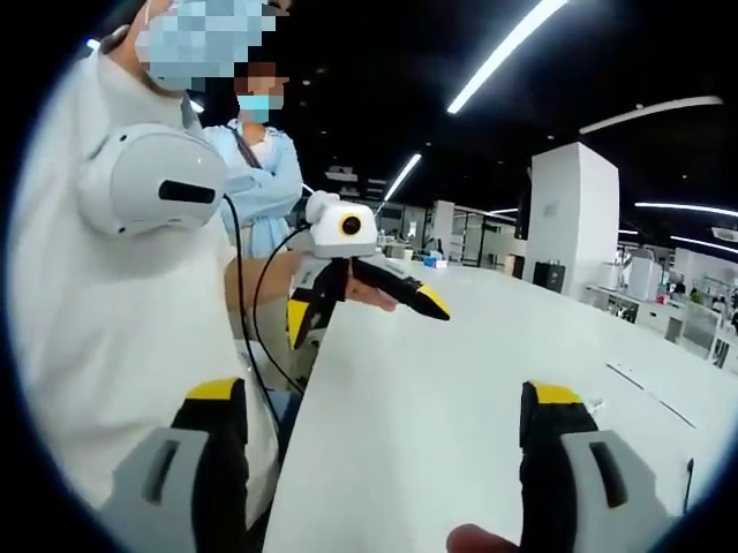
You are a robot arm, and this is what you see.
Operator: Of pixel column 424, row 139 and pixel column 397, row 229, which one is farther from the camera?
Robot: pixel column 397, row 229
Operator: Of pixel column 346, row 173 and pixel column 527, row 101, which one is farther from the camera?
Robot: pixel column 346, row 173
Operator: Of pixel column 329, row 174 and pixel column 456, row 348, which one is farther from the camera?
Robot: pixel column 329, row 174
